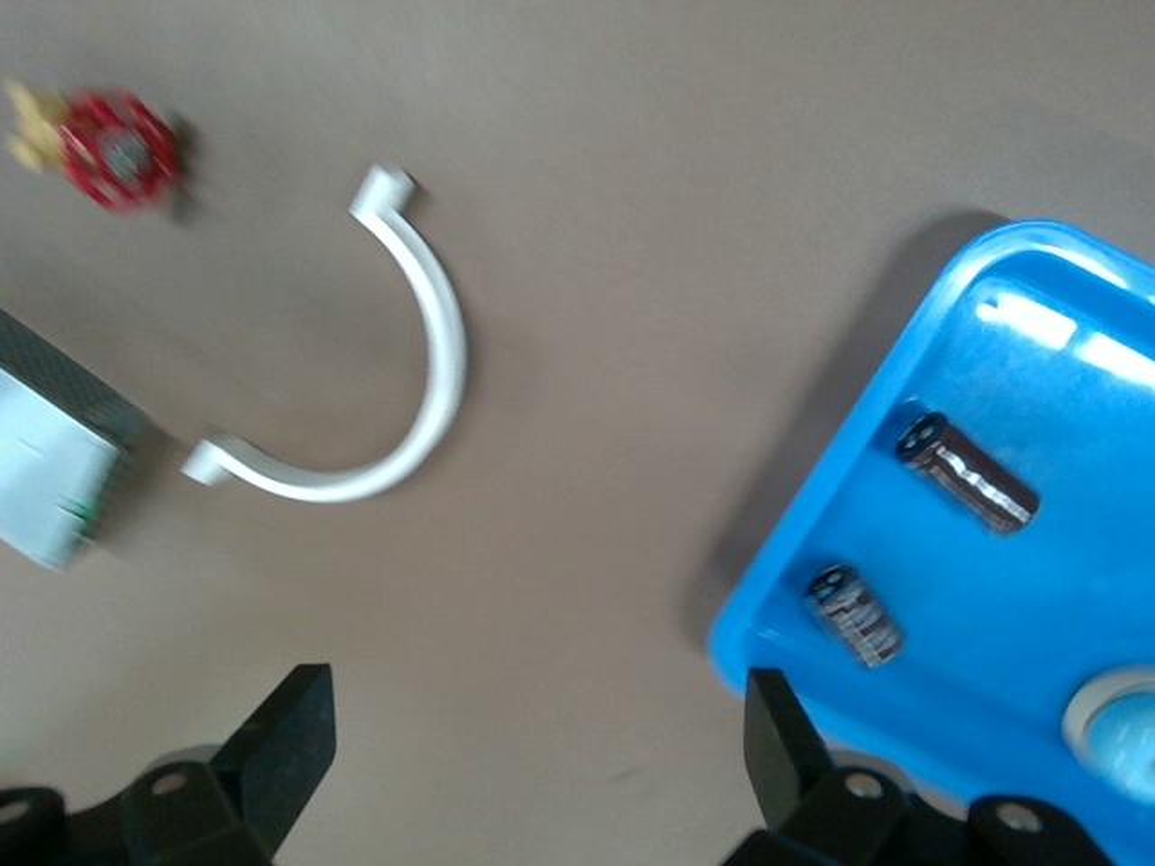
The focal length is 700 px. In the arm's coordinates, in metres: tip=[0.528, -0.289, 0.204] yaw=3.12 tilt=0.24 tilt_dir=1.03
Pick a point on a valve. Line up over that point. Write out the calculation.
Valve: at (120, 148)
Going straight down, the gripper lands at: (611, 443)
Error right in the picture ≈ -0.220 m
Error up in the picture ≈ 0.145 m
Picture right, in the arm's axes = (cos(yaw), sin(yaw)) = (cos(3.12), sin(3.12)) = (-1.000, 0.022)
Picture up, in the arm's axes = (-sin(yaw), cos(yaw)) = (-0.022, -1.000)
Move = error right · picture right + error up · picture up = -0.220 · (-1.000, 0.022) + 0.145 · (-0.022, -1.000) = (0.217, -0.150) m
Goal = tip + move = (0.528, -0.289) + (0.217, -0.150) = (0.745, -0.439) m
Length of the move = √(0.217² + (-0.150)²) = 0.264 m
Lined up before the move (within 0.02 m)? 0.264 ≥ 0.02, so no
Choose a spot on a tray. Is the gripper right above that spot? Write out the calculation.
Tray: at (1011, 298)
Going straight down, the gripper lands at: (611, 443)
Error right in the picture ≈ 0.182 m
Error up in the picture ≈ 0.074 m
Picture right, in the arm's axes = (cos(yaw), sin(yaw)) = (cos(3.12), sin(3.12)) = (-1.000, 0.022)
Picture up, in the arm's axes = (-sin(yaw), cos(yaw)) = (-0.022, -1.000)
Move = error right · picture right + error up · picture up = 0.182 · (-1.000, 0.022) + 0.074 · (-0.022, -1.000) = (-0.184, -0.070) m
Goal = tip + move = (0.528, -0.289) + (-0.184, -0.070) = (0.344, -0.359) m
Length of the move = √((-0.184)² + (-0.070)²) = 0.197 m
Lined up (within 0.02 m)? 0.197 ≥ 0.02, so no
